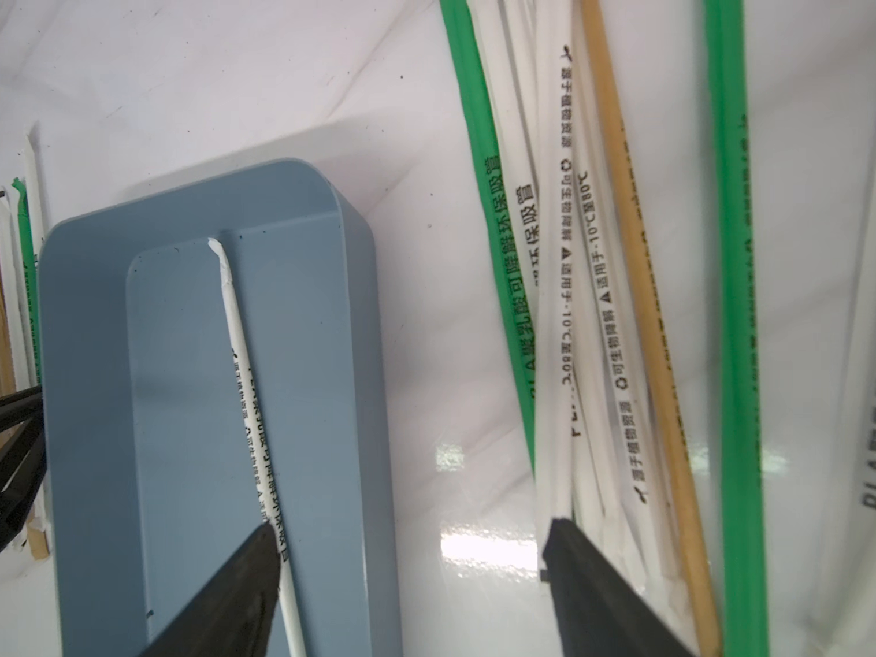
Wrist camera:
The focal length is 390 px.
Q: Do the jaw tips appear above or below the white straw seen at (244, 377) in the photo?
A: Below.
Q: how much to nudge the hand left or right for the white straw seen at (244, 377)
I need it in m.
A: Left 0.087 m.
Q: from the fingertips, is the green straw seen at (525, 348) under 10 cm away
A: Yes.
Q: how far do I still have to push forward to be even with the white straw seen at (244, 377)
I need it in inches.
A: Approx. 4.2 in.
